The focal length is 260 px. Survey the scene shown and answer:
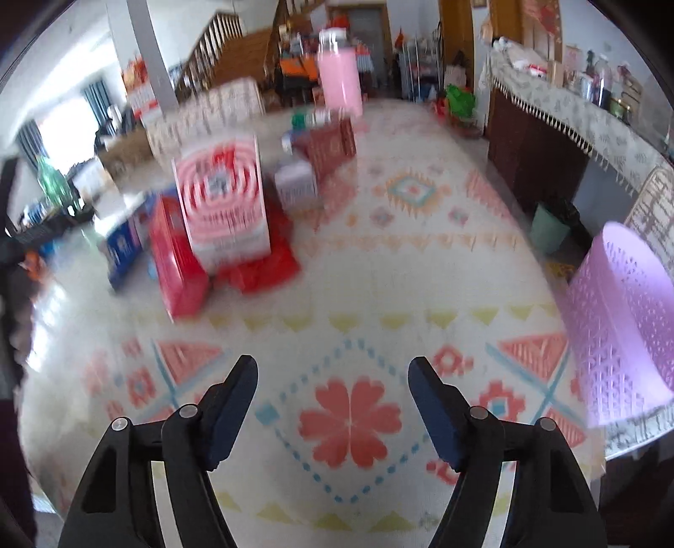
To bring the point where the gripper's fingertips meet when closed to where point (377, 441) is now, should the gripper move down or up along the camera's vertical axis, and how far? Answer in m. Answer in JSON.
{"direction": "down", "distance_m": 0.042}

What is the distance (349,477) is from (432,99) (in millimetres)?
4002

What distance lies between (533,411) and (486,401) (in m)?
0.03

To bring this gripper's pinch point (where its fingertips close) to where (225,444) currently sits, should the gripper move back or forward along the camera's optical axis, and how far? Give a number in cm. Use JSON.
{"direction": "back", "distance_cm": 6.4}

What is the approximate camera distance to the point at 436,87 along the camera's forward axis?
254.3 cm

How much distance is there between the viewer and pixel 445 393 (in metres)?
0.08

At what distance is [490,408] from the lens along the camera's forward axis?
114 mm

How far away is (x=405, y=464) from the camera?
0.11 m

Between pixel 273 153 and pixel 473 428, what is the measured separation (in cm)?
40.7

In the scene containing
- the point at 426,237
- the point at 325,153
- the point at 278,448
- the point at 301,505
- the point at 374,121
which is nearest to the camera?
the point at 301,505

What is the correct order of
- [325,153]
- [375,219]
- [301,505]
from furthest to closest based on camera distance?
[325,153] > [375,219] > [301,505]

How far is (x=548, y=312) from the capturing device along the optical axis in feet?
0.45

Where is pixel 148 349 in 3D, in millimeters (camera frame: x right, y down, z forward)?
(-152, 49, 172)

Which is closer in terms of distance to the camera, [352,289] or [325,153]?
[352,289]

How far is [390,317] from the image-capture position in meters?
0.16

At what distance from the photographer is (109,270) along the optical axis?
21.5cm

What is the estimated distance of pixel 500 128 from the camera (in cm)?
102.5

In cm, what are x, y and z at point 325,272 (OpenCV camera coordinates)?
(-0.5, -1.3, 19.0)

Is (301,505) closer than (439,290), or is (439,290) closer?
(301,505)

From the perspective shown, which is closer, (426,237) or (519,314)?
(519,314)

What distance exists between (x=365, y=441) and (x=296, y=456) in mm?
37

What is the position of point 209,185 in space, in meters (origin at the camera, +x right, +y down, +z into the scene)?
(-0.080, -0.069, 0.147)

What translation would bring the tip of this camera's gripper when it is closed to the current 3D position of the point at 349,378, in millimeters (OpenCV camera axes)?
(9, 13, 11)

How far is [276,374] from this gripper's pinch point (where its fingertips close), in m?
0.04

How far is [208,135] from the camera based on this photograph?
0.57m

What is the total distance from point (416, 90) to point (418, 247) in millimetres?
3889

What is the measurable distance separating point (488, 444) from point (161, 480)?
7.24 inches
